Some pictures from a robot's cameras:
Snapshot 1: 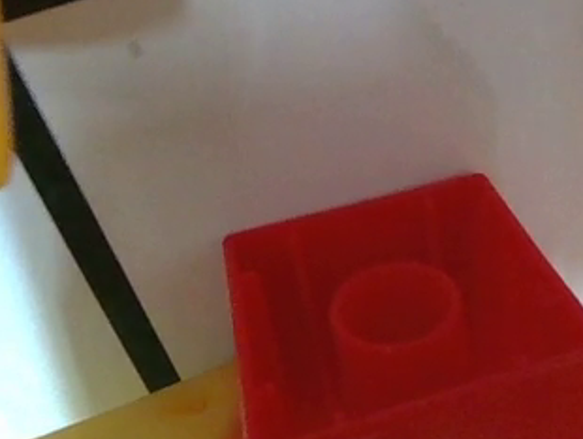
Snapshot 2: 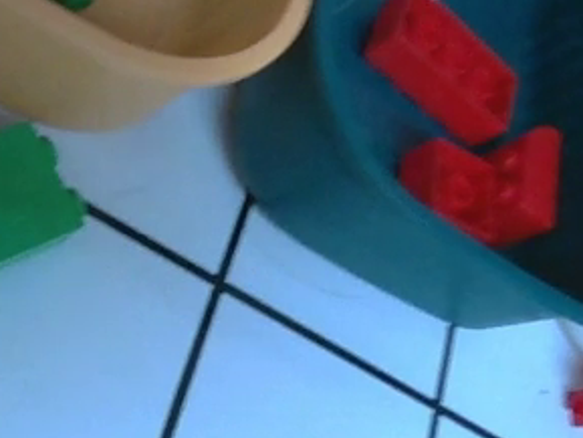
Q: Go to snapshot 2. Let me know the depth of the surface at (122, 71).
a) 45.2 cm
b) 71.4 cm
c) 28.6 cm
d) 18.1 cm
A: d)
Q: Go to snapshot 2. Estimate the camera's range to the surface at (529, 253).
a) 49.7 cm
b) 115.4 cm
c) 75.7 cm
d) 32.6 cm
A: d)
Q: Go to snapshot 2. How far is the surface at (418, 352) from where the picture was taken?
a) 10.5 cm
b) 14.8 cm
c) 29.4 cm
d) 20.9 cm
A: c)
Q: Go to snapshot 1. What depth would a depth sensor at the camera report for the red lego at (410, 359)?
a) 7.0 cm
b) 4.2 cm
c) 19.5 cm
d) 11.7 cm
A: a)
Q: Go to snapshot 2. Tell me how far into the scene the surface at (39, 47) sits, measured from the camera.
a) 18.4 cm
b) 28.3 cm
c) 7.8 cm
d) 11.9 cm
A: a)
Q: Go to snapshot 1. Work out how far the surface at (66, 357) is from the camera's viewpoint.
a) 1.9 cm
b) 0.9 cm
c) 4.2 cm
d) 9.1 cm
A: d)
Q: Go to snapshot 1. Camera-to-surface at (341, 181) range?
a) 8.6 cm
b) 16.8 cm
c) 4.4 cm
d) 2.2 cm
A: a)
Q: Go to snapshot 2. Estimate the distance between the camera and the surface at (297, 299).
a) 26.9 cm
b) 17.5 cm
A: a)
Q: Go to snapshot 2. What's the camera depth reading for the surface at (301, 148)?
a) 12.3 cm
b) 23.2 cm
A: b)
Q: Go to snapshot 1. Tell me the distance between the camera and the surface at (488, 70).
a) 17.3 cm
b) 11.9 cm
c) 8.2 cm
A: c)
